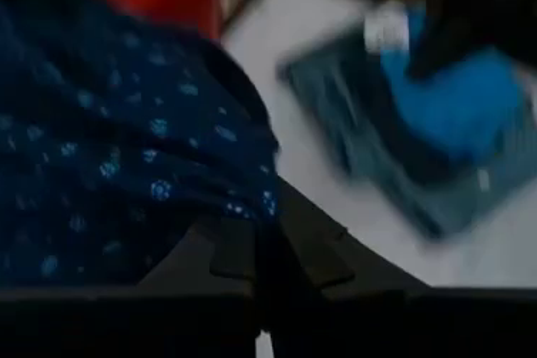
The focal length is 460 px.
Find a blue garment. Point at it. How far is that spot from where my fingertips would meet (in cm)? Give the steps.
Where the fingertips would meet: pixel (267, 198), depth ≈ 11.0 cm
Blue garment: pixel (459, 107), depth ≈ 56.5 cm
Ahead = object depth - fingertip depth = 56.5 - 11.0 = 45.5 cm
Right of the fingertips ≈ 27.9 cm
Down from the fingertips ≈ -3.1 cm
Total distance = sqrt(ahead^2 + right^2 + down^2) = sqrt(45.5^2 + 27.9^2 + (-3.1)^2) = 53.5 cm
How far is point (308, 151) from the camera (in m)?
0.580
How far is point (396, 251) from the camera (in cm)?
51.3
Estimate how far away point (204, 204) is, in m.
0.093
